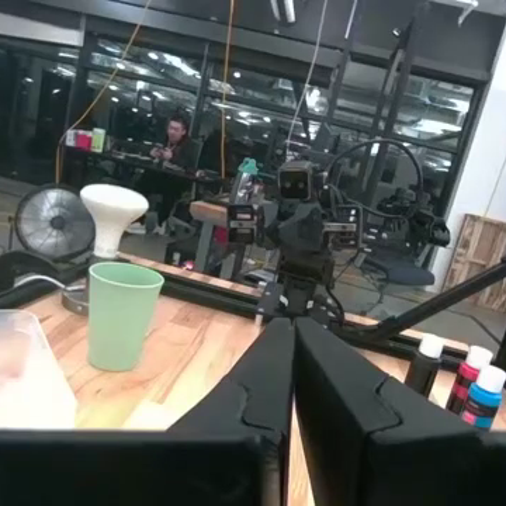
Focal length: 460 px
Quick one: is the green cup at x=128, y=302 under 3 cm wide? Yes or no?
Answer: no
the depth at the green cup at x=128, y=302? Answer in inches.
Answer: 18.9 in
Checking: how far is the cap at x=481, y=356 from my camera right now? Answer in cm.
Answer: 56.5 cm
